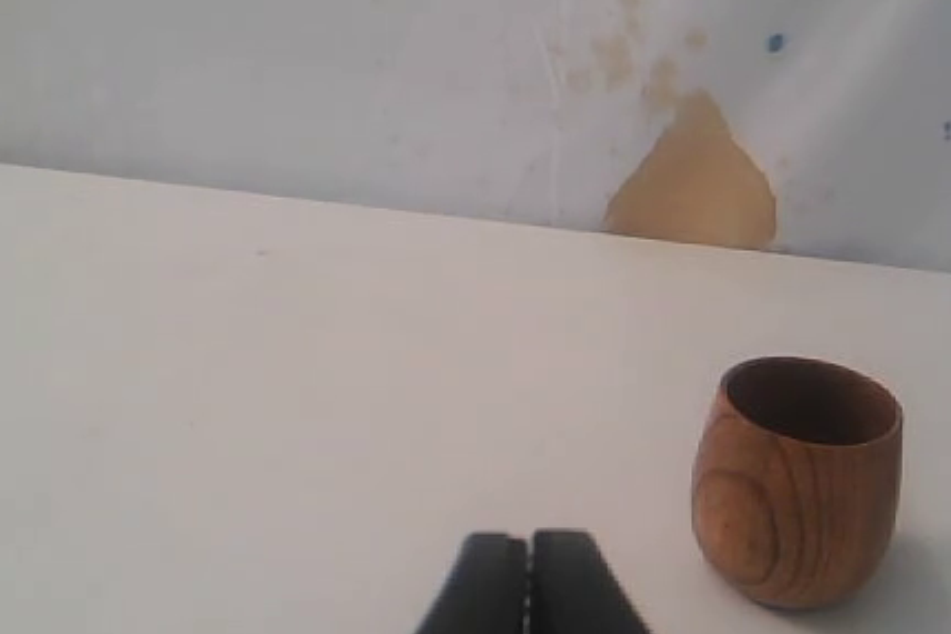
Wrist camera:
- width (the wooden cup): 5.9 centimeters
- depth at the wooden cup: 30.4 centimeters
